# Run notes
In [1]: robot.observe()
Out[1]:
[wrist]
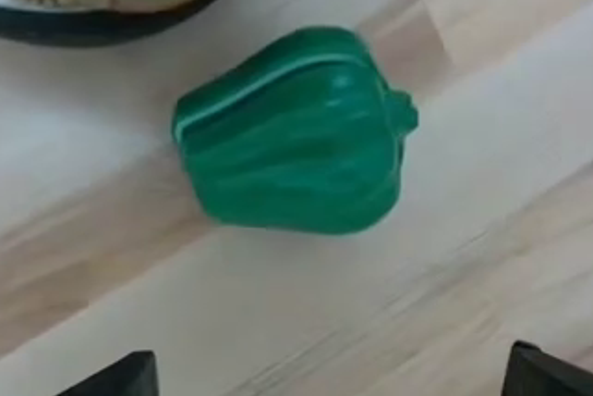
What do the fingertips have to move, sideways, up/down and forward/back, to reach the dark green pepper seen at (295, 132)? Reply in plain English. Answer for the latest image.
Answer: My fingers reach the dark green pepper seen at (295, 132) once I move 0.5 cm left, 3.9 cm up and 4.0 cm forward.
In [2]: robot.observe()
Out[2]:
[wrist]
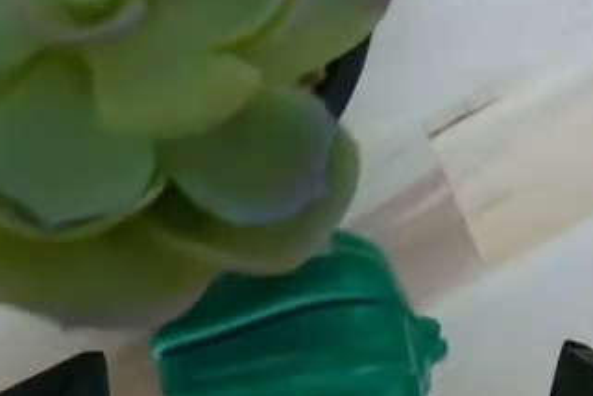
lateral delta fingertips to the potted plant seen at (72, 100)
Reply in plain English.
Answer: To line the gripper up with the potted plant seen at (72, 100), it needs to move 3.0 cm left.
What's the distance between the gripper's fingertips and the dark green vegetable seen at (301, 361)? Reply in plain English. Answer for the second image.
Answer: From the fingertips, the distance to the dark green vegetable seen at (301, 361) comes to 0.6 cm.
